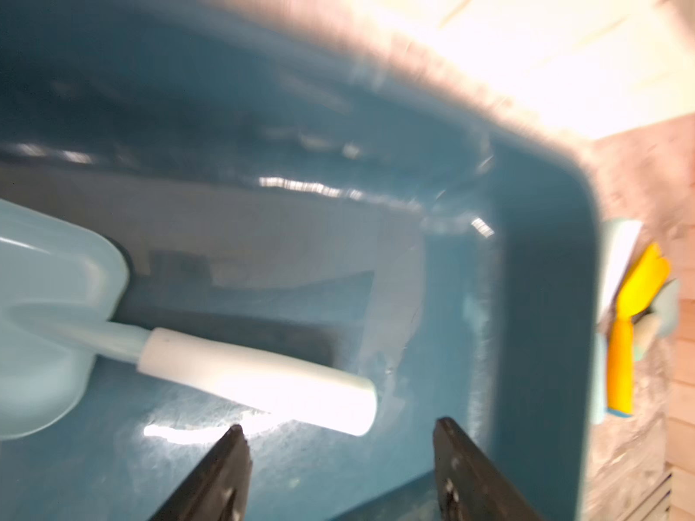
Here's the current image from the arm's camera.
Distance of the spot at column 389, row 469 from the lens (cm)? 19.3 cm.
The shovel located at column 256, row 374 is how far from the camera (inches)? 5.0 in.
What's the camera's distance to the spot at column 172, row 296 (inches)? 5.0 in.
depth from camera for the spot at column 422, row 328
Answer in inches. 7.8 in.
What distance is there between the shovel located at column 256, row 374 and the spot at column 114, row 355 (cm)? 5.6 cm.
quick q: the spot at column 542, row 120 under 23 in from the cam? Yes.
